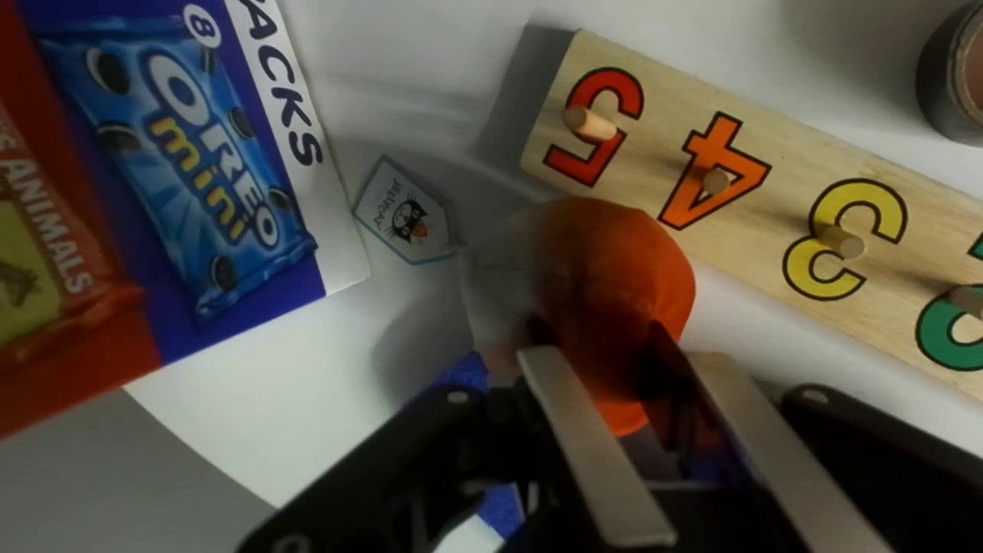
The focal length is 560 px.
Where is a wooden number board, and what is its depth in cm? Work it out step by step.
Location: (737, 207)
Endpoints: (745, 283), (820, 132)
Size in the image = √((820 − 745)² + (283 − 132)²) = 169 px
Physical size ≈ 5.5 cm
Depth = focal length × physical size ÷ size in the image = 560 × 5.5 ÷ 169 = 18.2 cm
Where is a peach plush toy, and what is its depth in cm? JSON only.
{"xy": [625, 245], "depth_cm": 15.2}
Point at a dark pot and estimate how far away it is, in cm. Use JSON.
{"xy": [951, 84], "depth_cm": 15.7}
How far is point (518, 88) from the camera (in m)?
0.221
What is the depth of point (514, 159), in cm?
22.8
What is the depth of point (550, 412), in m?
0.108
